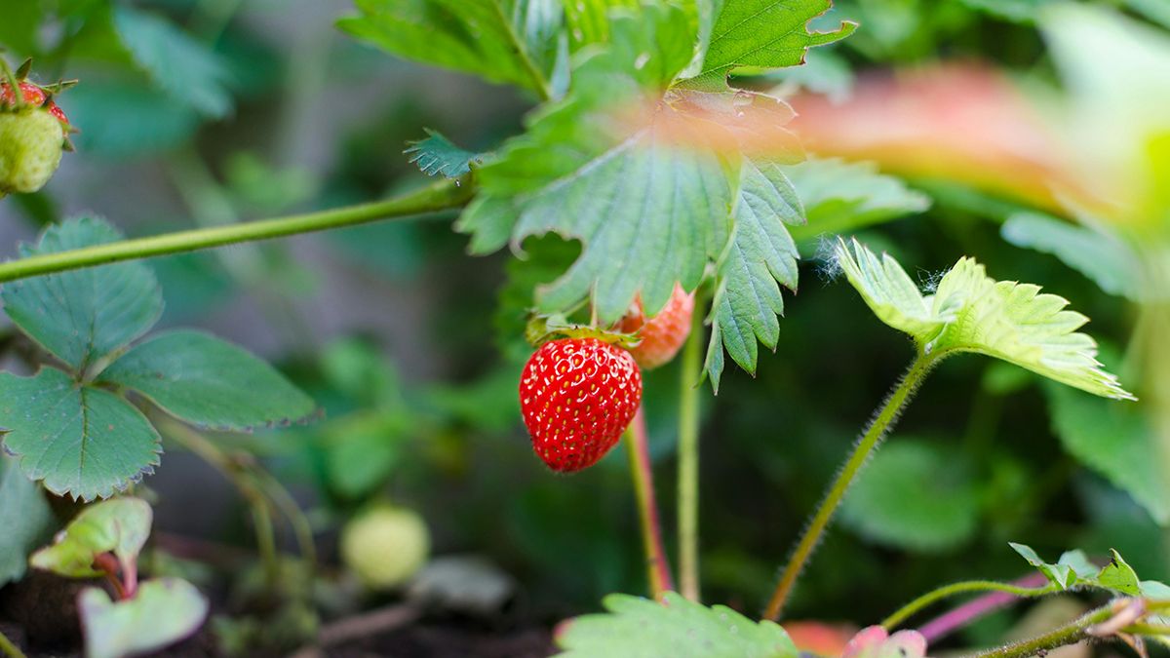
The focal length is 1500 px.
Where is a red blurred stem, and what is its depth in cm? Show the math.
Pixel: (647, 507)
Edges: (638, 411), (661, 596)
Apparent size = √((661 - 638)² + (596 - 411)²) = 186 px
Actual size ≈ 3.6 cm
Depth = focal length · actual size / apparent size = 1500 · 3.6 / 186 = 29.0 cm
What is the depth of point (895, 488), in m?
0.377
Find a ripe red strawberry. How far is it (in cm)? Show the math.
Pixel: (578, 401)
Edges: (551, 467), (603, 341)
Apparent size = √((603 - 551)² + (467 - 341)²) = 136 px
Actual size ≈ 2.2 cm
Depth = focal length · actual size / apparent size = 1500 · 2.2 / 136 = 24.3 cm
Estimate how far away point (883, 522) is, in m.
0.364
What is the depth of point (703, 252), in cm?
22.4
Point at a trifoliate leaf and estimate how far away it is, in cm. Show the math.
Pixel: (981, 319)
Edges: (838, 262), (1135, 398)
Apparent size = √((1135 - 838)² + (398 - 262)²) = 327 px
Actual size ≈ 5.1 cm
Depth = focal length · actual size / apparent size = 1500 · 5.1 / 327 = 23.4 cm
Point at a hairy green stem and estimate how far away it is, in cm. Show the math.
Pixel: (688, 459)
Edges: (688, 598), (697, 300)
Apparent size = √((697 - 688)² + (598 - 300)²) = 298 px
Actual size ≈ 6.0 cm
Depth = focal length · actual size / apparent size = 1500 · 6.0 / 298 = 30.2 cm
